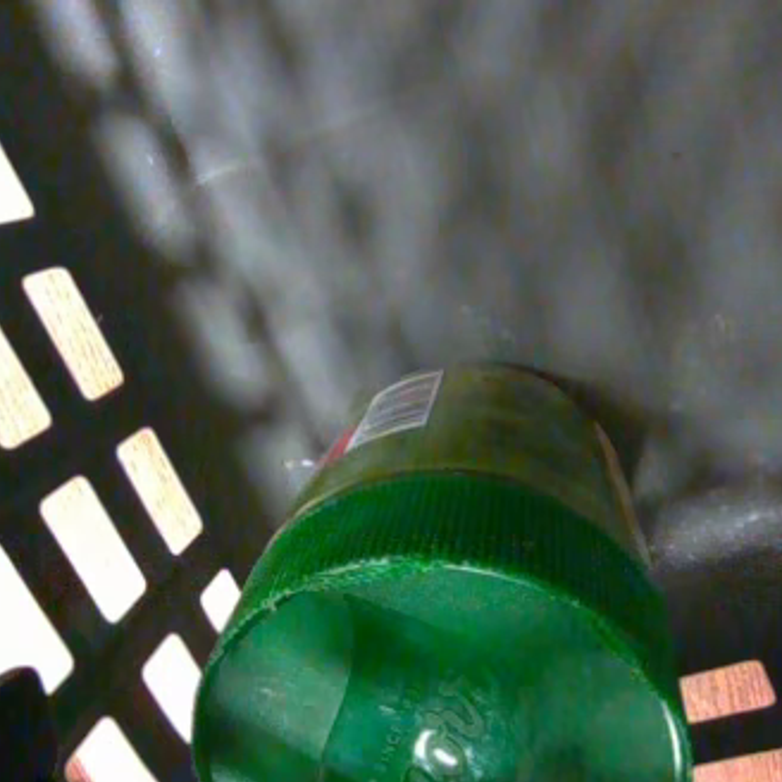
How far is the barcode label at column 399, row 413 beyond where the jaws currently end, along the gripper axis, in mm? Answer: Roughly 54 millimeters ahead of the tips.
